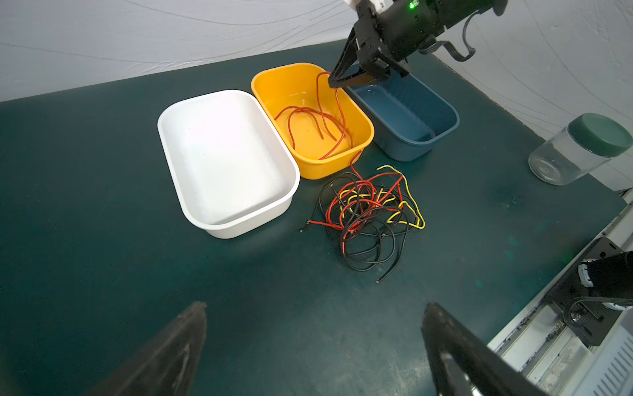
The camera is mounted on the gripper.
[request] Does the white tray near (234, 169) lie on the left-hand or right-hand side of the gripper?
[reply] left
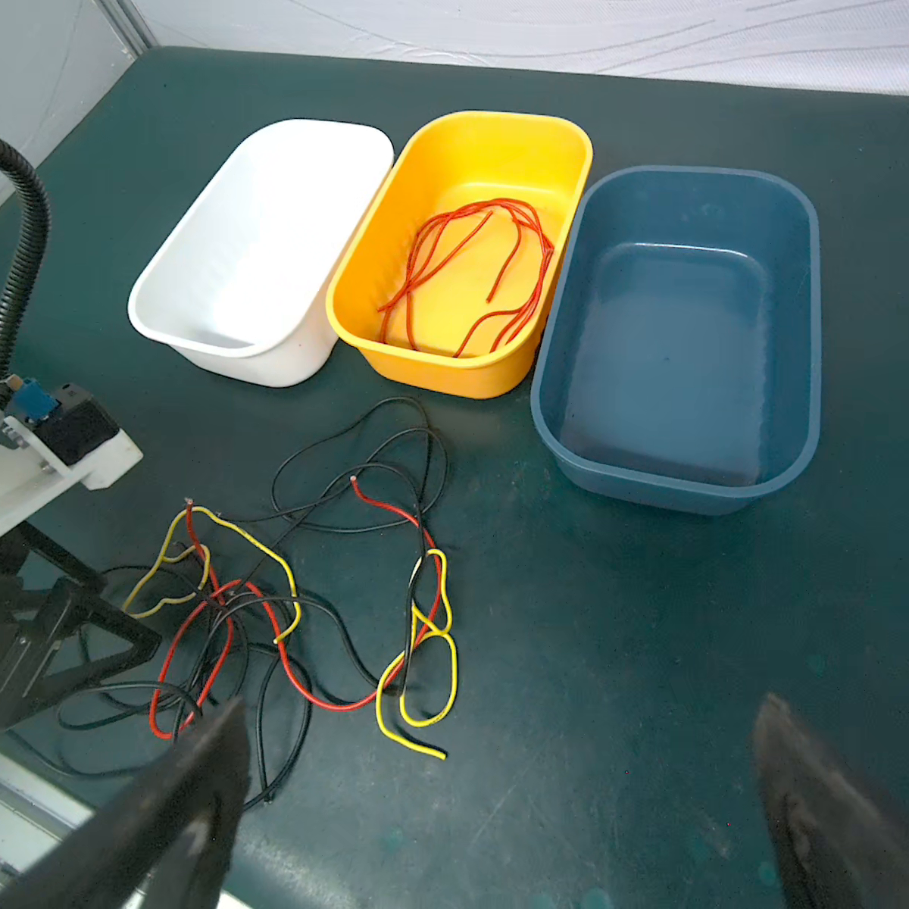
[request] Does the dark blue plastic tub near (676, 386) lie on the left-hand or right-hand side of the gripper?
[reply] right
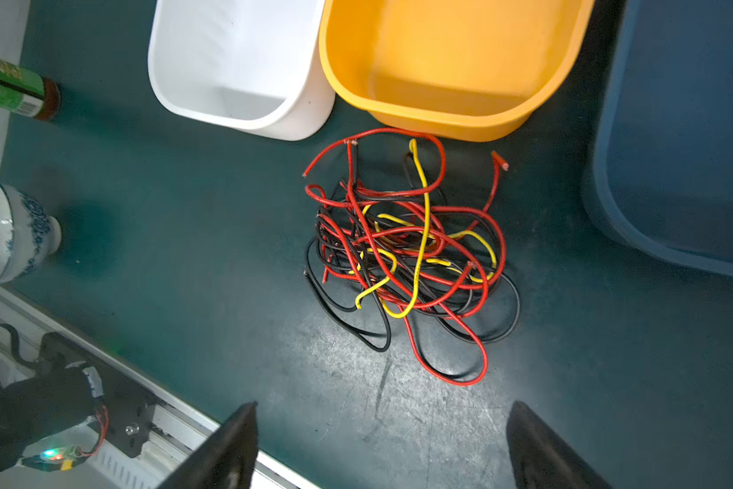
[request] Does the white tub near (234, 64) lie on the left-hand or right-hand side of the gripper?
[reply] left
